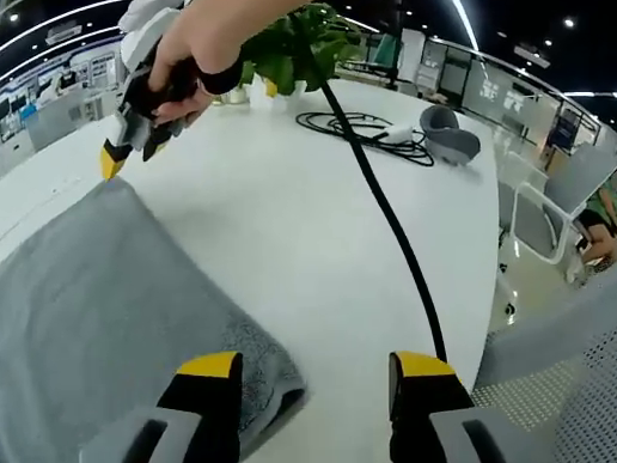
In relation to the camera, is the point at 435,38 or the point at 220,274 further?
the point at 435,38

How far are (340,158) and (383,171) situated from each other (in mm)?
71

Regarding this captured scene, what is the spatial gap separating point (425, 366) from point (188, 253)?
20.0 centimetres

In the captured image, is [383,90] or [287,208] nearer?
[287,208]

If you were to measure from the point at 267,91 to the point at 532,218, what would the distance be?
128.4 centimetres

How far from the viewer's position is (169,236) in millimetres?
220

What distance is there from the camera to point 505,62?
325.3cm

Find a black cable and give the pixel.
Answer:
(390,217)

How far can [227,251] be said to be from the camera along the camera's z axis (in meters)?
0.213

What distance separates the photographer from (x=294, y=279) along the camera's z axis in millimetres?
197

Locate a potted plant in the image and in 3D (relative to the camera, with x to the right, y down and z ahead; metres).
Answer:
(298, 44), at (-0.029, -0.401, 0.438)

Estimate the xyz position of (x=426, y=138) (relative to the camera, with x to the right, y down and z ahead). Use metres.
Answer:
(0.245, -0.199, 0.468)

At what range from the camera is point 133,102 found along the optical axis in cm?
15.8

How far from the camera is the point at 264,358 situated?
14.4 cm

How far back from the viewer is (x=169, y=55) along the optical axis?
13.4 cm

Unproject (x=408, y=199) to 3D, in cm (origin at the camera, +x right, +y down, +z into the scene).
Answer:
(13.1, -4.3, 31.4)

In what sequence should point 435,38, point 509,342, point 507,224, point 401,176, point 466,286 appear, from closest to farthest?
1. point 509,342
2. point 466,286
3. point 401,176
4. point 507,224
5. point 435,38

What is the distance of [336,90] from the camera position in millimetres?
1006

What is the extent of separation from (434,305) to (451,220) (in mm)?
150
